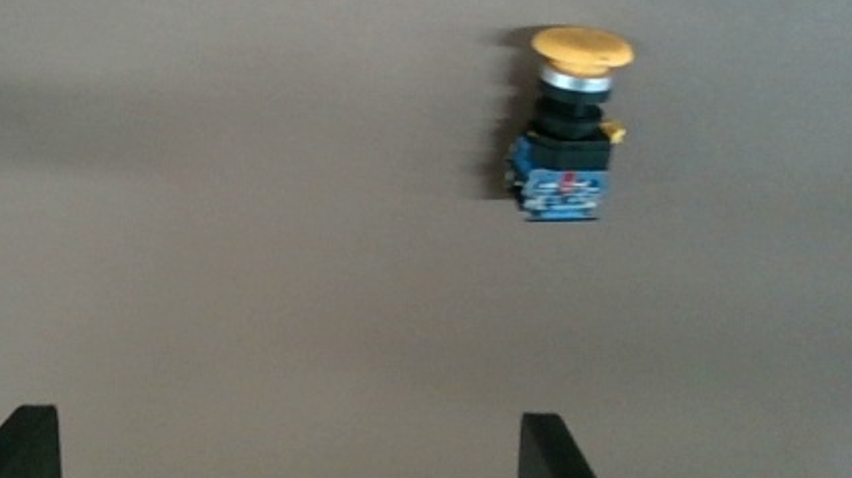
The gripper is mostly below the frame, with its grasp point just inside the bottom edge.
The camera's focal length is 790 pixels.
**Question:** how much do we translate the arm in the plane normal to the approach direction to target the button @ column 570, row 126
(in inches) Use a full sentence.
**Answer:** In the plane at right angles to the fingers, the tool must move to align with the button @ column 570, row 126 by 4.1 in to the right and 2.5 in up.

**Question:** What is the distance between the camera and the button @ column 570, row 126? (in inches) Use a full sentence.
**Answer:** Relative to the camera, the button @ column 570, row 126 sits at a depth of 12.4 in.

